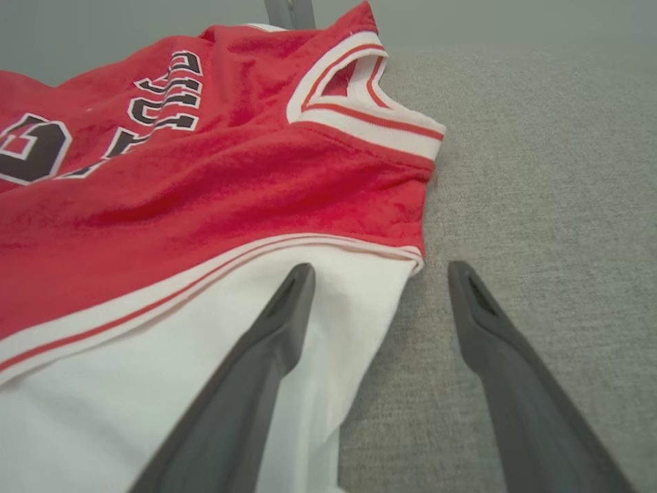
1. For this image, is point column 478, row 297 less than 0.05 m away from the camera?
no
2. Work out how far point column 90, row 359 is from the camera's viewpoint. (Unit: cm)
12.0 cm
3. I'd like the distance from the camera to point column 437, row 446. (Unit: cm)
9.5 cm
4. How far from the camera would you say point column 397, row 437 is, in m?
0.098 m
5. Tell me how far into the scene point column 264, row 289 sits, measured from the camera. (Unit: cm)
12.5 cm
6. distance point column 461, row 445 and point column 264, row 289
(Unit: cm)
8.1 cm
